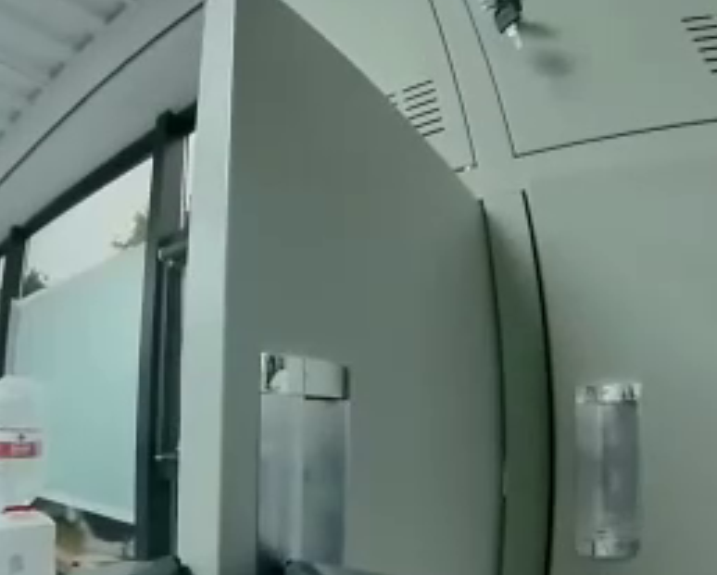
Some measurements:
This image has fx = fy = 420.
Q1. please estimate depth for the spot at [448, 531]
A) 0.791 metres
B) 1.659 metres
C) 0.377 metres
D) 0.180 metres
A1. D

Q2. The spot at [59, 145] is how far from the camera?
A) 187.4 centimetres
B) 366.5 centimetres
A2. A

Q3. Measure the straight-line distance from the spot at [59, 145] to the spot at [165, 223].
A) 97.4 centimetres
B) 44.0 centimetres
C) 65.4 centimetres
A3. A

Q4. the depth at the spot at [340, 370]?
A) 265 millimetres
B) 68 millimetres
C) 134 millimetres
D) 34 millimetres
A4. C

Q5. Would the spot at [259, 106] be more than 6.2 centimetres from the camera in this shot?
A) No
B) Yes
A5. B

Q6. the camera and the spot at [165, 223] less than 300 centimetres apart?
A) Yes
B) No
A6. A

